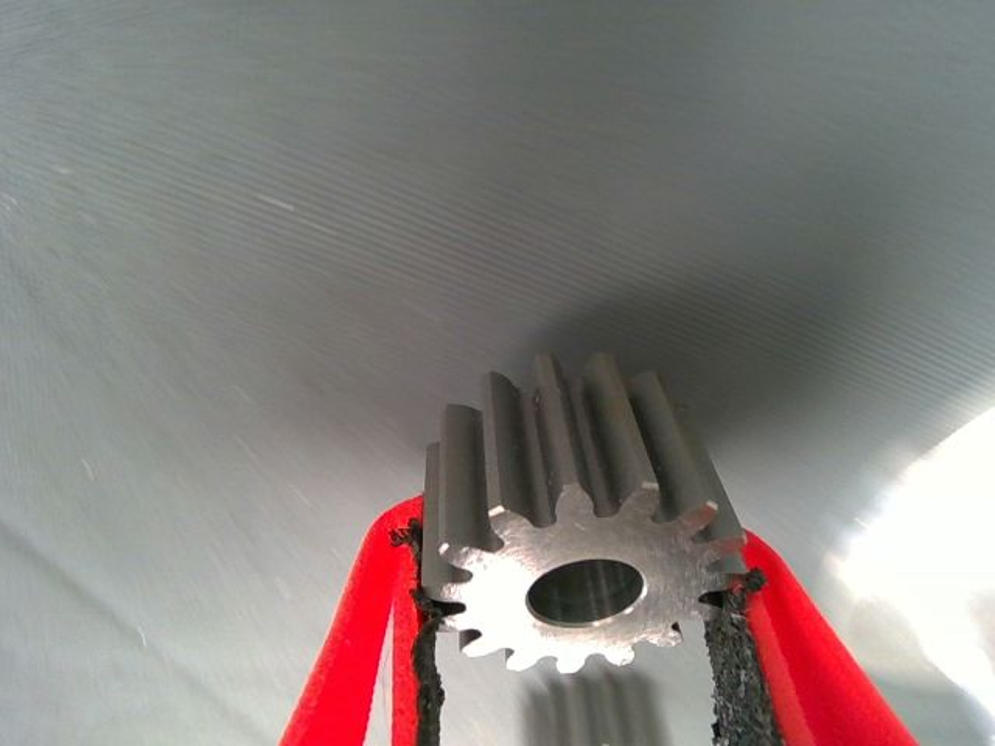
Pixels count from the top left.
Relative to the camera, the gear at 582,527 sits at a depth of 6.9 cm.
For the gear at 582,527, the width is 3.9 cm.
